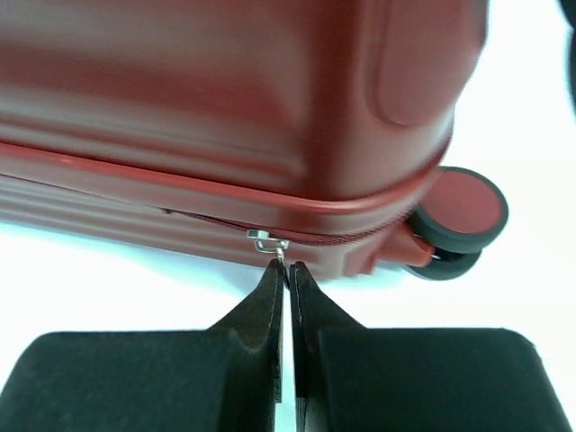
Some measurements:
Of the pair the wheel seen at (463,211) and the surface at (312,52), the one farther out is the wheel seen at (463,211).
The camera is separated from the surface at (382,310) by 217 millimetres.
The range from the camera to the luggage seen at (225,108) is 75 millimetres.
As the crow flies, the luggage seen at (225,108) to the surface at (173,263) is 189 millimetres.
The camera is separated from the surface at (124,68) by 73 millimetres.
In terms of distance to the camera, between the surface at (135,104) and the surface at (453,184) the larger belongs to the surface at (453,184).
